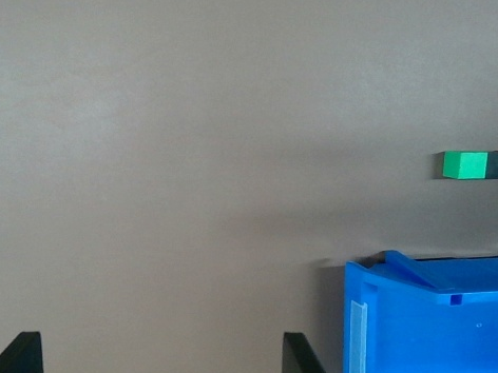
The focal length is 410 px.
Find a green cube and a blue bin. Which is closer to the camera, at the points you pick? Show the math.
Green cube: pixel (461, 163), depth ≈ 52.9 cm
Blue bin: pixel (435, 326), depth ≈ 59.6 cm
Comparison: 52.9 < 59.6
Closer to the camera: green cube
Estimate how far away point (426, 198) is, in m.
0.568
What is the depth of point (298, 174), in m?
0.565
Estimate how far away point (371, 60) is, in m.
0.538
